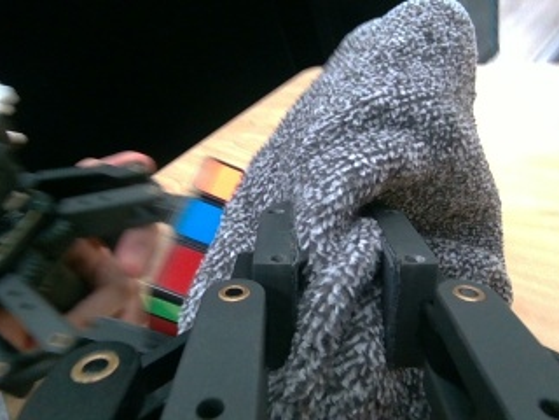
Looking through the camera, point (103,389) is about 6 centimeters away.
Looking at point (409,321) and point (558,168), the camera sits closer to point (409,321).
The camera's distance to point (123,102) comes out to 91 centimeters.
Point (372,121) is at a depth of 9 centimeters.
The depth gap between point (110,335) and the farther point (496,104) is 25 centimeters.
The real-world distance between point (558,168) and point (123,102) is approximately 88 centimeters.
